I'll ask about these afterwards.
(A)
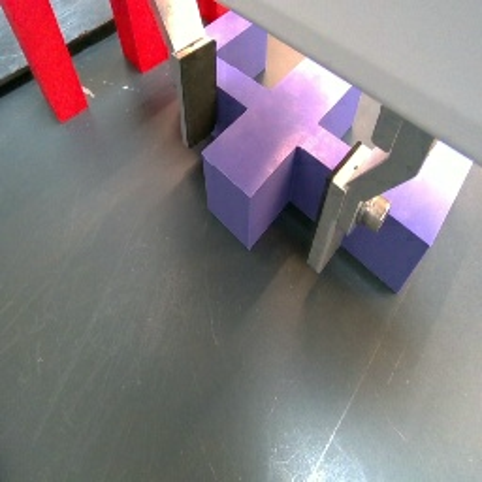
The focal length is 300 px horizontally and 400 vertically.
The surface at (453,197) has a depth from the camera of 123 mm.
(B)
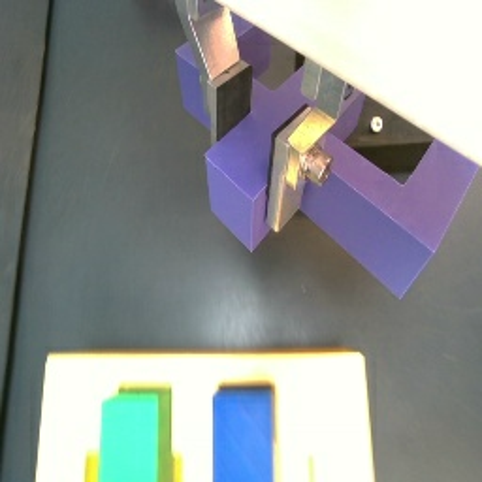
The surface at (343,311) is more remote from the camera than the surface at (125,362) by 41 mm.
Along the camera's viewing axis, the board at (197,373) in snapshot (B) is 210 mm out.
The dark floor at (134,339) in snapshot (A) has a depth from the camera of 128 mm.
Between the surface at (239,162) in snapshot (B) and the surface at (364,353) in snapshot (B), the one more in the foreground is the surface at (239,162) in snapshot (B).
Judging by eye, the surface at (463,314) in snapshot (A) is 132 mm from the camera.
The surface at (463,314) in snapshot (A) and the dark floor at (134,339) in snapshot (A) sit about 147 mm from each other.
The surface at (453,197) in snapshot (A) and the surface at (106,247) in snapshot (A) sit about 160 mm from each other.
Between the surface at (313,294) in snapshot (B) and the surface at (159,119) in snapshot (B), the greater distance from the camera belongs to the surface at (159,119) in snapshot (B).
